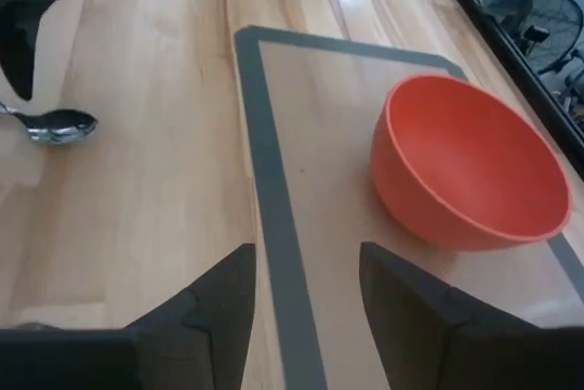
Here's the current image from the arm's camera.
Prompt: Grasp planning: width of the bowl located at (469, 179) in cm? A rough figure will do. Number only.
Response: 14

